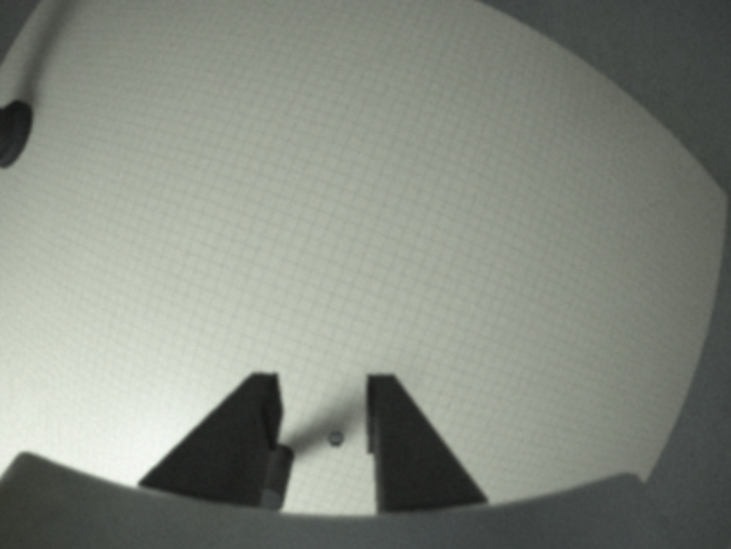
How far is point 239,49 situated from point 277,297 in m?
0.243

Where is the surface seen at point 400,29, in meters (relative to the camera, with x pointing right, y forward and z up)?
(0.037, 0.282, 0.242)

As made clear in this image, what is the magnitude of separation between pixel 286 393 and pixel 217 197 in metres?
0.180

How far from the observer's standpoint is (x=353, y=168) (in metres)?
0.281

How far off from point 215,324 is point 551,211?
324mm

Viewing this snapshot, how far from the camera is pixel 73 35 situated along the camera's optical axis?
252 mm

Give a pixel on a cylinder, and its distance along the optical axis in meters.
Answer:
(277,479), 0.224 meters

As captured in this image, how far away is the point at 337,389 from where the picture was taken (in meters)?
0.283

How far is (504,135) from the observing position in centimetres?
29.0

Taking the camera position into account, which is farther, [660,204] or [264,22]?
[660,204]

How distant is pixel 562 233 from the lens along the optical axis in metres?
0.296

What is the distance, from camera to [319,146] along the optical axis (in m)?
0.278

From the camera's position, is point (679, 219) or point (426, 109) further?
point (679, 219)

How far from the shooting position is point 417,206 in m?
0.285

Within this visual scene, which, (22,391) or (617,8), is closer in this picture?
(22,391)

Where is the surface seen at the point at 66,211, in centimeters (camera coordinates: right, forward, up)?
(-30.9, 26.0, 7.0)

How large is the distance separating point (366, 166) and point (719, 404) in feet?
7.224

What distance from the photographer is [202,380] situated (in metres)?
0.274
